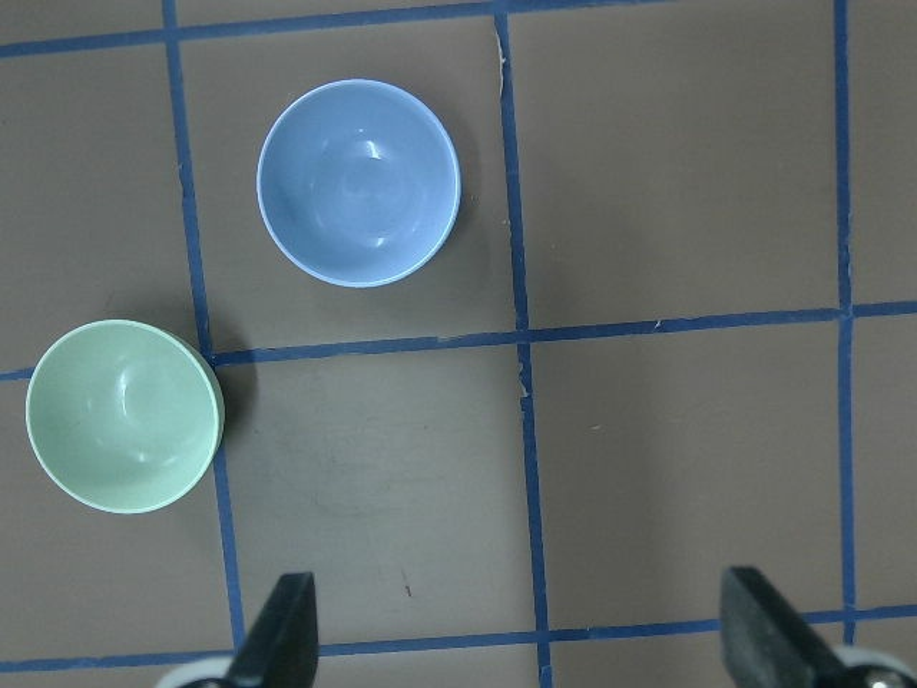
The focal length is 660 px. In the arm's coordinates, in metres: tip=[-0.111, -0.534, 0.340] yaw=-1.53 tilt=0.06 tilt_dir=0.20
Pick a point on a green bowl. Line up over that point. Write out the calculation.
Green bowl: pixel (122, 400)
Going straight down, the gripper lands at: (487, 396)
Offset right in the image ≈ -0.276 m
Offset up in the image ≈ 0.004 m
Image right, in the arm's axes = (cos(yaw), sin(yaw)) = (cos(-1.53), sin(-1.53)) = (0.041, -0.999)
Image up, in the arm's axes = (-sin(yaw), cos(yaw)) = (0.999, 0.041)
Move = offset right × image right + offset up × image up = -0.276 × (0.041, -0.999) + 0.004 × (0.999, 0.041) = (-0.007, 0.276) m
Target = tip + move = (-0.111, -0.534) + (-0.007, 0.276) = (-0.118, -0.258) m
Distance to move = √((-0.007)² + 0.276²) = 0.276 m
Lined up already (within 0.02 m)? 0.276 ≥ 0.02, so no
